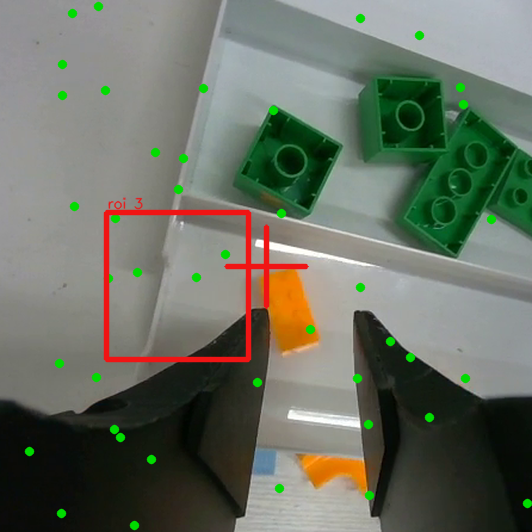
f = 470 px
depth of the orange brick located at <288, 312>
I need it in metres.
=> 0.19 m
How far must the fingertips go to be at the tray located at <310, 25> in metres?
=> 0.12 m
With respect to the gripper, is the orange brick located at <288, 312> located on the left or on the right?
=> left
